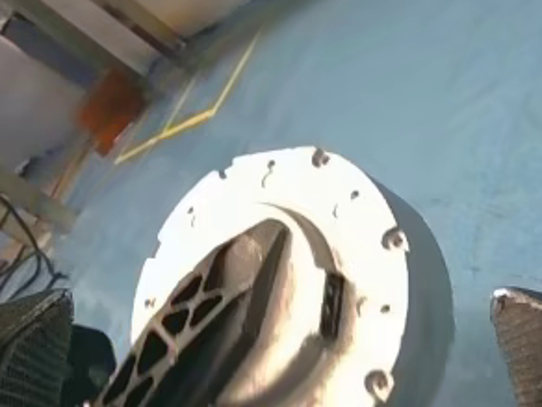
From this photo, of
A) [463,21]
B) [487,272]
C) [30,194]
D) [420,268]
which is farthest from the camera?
[30,194]

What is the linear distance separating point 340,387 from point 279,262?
31 mm

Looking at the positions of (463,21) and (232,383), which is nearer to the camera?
(232,383)

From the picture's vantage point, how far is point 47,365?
8.9cm

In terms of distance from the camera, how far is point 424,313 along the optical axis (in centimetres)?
15.3

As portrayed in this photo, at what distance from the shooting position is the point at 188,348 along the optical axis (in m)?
0.164

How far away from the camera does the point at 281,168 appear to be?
18.3 centimetres

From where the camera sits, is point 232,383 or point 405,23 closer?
point 232,383

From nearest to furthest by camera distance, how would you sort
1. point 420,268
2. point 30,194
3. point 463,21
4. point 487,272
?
point 420,268, point 487,272, point 463,21, point 30,194

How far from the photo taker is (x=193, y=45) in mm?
943

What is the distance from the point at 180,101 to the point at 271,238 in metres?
0.691

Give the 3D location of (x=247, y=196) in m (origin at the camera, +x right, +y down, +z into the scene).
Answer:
(-0.006, -0.002, 0.188)

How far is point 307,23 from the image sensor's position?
632 mm

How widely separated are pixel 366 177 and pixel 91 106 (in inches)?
34.62

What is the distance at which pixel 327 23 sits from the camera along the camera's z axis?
59.2cm

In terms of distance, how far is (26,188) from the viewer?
0.950 metres

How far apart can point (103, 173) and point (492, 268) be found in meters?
0.749

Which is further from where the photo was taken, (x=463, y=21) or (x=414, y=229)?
(x=463, y=21)

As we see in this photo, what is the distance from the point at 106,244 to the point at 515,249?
53.3 centimetres

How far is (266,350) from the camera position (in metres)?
0.162

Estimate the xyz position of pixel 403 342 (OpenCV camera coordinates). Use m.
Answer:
(0.026, 0.028, 0.147)

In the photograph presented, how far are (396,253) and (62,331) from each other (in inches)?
3.11

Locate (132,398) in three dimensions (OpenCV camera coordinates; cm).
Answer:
(-3.3, 4.7, 17.1)
